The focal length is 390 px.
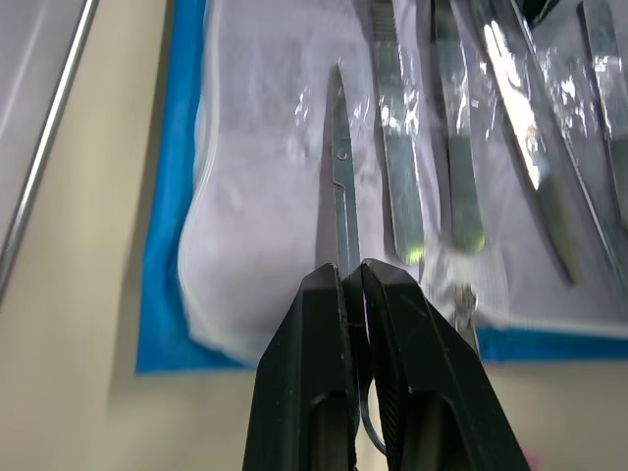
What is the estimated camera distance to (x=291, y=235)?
11.2 centimetres

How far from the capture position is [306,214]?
0.380ft

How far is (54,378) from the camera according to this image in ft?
0.350

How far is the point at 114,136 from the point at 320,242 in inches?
2.98

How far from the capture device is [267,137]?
0.397 ft

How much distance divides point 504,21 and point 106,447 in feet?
0.620

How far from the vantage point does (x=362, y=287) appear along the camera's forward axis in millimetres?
97

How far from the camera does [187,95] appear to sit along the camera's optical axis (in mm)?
124

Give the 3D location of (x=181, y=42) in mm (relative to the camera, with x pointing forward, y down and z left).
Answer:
(129, -65, 45)

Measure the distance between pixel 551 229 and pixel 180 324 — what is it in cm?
11.6

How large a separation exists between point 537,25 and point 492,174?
63mm

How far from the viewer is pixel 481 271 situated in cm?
11.5

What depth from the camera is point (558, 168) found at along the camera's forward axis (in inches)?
4.97

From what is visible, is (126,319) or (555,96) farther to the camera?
(555,96)

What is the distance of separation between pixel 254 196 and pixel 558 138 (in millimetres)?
104

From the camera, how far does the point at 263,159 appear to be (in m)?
0.119

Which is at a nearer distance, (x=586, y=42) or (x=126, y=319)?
(x=126, y=319)

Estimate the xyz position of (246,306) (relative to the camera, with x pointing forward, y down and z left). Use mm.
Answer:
(106, 20, 19)

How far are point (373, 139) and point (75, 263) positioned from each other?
10.0cm

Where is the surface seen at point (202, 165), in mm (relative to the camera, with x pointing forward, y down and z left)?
(116, -21, 34)
